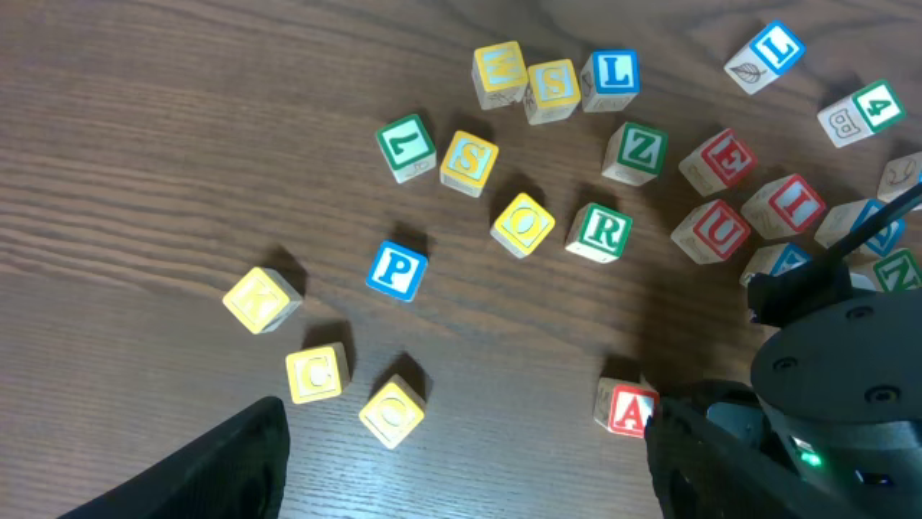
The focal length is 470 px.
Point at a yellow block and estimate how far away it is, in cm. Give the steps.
Pixel: (392, 415)
Edges: (373, 432), (412, 392)
Size in pixels = √((412 − 373)² + (432 − 392)²) = 56 px
Actual size ≈ 3.3 cm
Distance = focal length × actual size ÷ size in pixels = 470 × 3.3 ÷ 56 = 27.7 cm
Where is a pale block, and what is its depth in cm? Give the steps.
Pixel: (712, 231)
Edges: (688, 255), (733, 210)
Size in pixels = √((733 − 688)² + (255 − 210)²) = 64 px
Actual size ≈ 4.0 cm
Distance = focal length × actual size ÷ size in pixels = 470 × 4.0 ÷ 64 = 29.4 cm
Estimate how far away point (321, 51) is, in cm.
33.4
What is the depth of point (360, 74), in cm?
33.3
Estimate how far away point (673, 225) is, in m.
0.333
